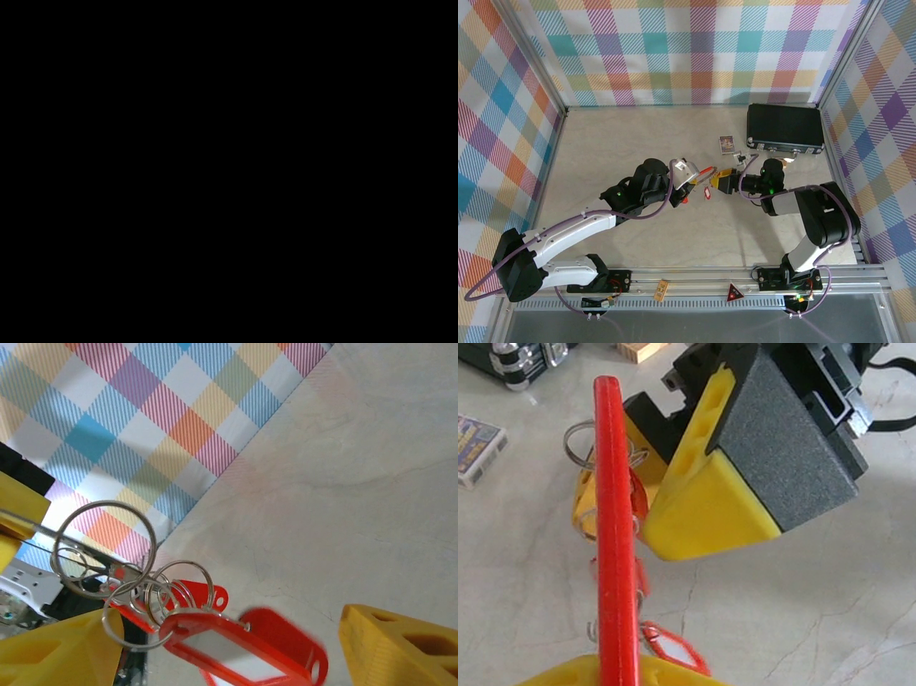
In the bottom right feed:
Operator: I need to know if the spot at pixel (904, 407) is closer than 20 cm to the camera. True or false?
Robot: false
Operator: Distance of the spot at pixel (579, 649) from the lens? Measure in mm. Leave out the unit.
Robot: 314
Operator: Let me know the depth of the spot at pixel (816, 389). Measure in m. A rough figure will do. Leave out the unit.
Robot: 0.17
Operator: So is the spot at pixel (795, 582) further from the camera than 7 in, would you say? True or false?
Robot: true
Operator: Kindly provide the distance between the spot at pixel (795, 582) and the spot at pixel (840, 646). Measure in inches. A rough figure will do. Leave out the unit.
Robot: 2
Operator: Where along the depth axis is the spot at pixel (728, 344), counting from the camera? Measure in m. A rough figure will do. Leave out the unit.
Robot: 0.18
